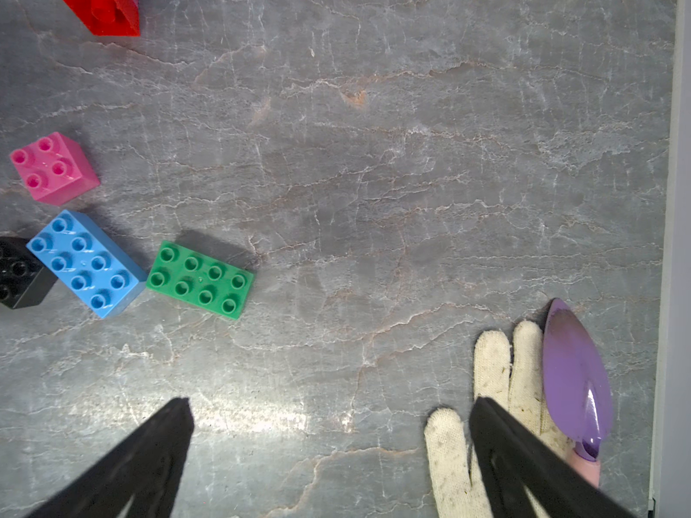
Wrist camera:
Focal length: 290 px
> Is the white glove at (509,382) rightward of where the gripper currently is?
Yes
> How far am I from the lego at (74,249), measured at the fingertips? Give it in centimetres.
19.3 centimetres
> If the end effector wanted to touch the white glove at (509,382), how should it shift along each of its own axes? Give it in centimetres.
Right by 14.8 centimetres; down by 11.0 centimetres; forward by 10.9 centimetres
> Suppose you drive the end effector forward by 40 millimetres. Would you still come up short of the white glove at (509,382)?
Yes
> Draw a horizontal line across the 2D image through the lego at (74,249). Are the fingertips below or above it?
Below
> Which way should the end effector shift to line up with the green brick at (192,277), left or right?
Left
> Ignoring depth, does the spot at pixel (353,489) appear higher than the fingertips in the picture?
No
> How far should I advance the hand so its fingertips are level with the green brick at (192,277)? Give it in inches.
4.1 inches
